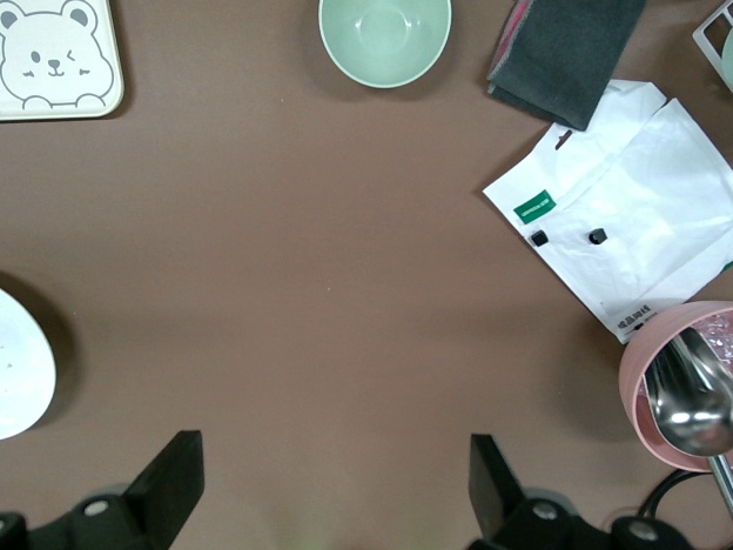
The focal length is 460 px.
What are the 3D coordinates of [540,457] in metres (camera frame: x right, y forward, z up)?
(0.235, 0.604, -0.246)

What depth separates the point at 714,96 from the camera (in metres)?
0.48

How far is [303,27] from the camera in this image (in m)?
0.46

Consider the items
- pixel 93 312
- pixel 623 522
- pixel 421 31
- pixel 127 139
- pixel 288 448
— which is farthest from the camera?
pixel 288 448

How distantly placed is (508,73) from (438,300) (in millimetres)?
254

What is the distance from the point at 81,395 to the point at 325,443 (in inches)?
12.66

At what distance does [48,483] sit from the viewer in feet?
2.04

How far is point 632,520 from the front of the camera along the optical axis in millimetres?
99

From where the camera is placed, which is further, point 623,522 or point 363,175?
point 363,175

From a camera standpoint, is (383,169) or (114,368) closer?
(383,169)

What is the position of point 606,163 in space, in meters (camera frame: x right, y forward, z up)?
(0.260, 0.487, 0.120)

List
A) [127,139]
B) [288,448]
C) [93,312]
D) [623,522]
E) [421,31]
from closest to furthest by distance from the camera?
[623,522] < [421,31] < [127,139] < [93,312] < [288,448]

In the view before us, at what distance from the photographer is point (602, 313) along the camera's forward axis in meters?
0.54

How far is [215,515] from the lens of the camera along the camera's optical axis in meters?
0.64

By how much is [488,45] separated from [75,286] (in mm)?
539

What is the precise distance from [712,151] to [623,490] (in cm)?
45.4

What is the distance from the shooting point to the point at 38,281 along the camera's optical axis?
540 millimetres

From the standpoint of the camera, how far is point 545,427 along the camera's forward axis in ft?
1.94

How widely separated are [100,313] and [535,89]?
0.55 m

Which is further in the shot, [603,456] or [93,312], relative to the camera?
[603,456]

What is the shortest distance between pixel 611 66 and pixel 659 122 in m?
0.09

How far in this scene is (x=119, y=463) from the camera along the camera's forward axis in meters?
0.61

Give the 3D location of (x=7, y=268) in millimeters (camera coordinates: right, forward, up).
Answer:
(-424, 536, 8)
